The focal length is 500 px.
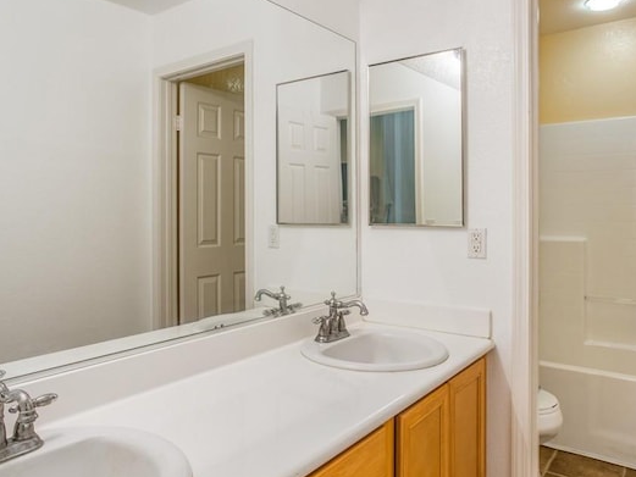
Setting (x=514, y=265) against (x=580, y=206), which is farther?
(x=580, y=206)

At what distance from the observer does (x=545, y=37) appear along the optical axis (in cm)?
303

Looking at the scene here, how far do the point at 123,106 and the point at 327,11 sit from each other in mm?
1070

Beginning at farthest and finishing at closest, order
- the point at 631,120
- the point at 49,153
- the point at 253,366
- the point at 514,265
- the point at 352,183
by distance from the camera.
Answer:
1. the point at 631,120
2. the point at 352,183
3. the point at 514,265
4. the point at 253,366
5. the point at 49,153

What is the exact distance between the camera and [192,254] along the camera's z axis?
147 cm

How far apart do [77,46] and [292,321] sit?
1.08 metres

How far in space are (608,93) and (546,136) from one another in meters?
0.37

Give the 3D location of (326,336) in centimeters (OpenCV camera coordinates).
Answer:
(3, 35, 176)

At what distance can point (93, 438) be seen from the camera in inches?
36.6

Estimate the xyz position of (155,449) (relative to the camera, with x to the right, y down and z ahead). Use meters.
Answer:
(-0.29, 0.38, 0.87)

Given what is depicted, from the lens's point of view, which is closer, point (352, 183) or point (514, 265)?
point (514, 265)

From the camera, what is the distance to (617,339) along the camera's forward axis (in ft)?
9.34

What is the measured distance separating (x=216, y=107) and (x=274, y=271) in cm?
60

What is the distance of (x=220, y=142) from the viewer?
1.56 metres

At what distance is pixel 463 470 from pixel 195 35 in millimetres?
1621

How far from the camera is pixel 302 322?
1.81 m

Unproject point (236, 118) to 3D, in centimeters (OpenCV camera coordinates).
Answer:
(-27, -39, 160)

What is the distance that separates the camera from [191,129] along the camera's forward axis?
4.83 feet

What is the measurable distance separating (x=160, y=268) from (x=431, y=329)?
1.09 metres

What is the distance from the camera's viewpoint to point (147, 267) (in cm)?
134

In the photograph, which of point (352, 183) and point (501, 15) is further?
point (352, 183)

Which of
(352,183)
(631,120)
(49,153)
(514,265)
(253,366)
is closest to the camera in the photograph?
(49,153)

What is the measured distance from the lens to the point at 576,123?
2.92 m
